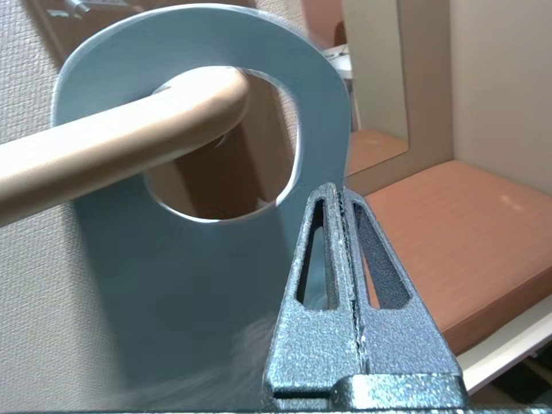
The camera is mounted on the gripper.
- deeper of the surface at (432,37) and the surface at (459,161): The surface at (459,161)
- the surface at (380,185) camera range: 100.8 cm
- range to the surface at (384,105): 96.7 cm
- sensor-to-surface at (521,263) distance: 65.4 cm
